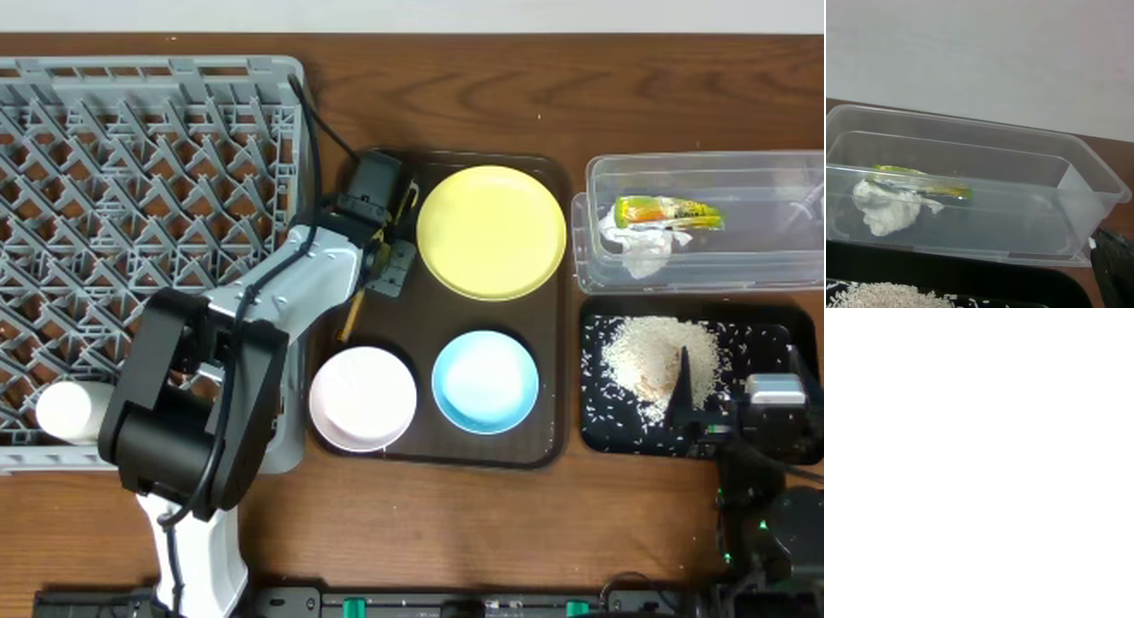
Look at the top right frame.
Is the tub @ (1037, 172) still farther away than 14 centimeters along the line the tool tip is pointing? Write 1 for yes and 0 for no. 1
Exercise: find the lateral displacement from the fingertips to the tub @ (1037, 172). 12.5 centimeters to the right.
